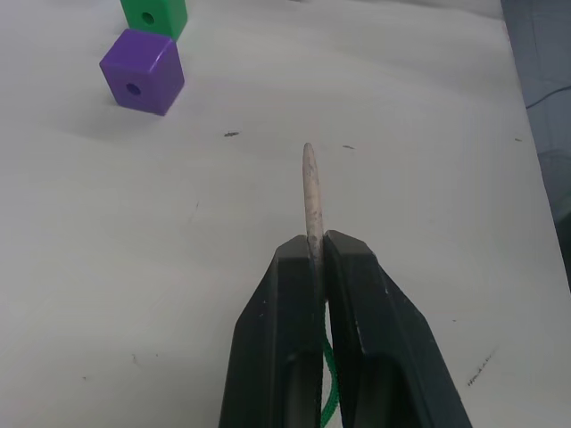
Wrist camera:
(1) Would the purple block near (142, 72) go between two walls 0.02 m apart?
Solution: No
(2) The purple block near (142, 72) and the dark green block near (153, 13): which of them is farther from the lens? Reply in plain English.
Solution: That would be the dark green block.
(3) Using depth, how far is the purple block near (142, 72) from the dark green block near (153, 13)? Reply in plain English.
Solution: Around 0.063 m.
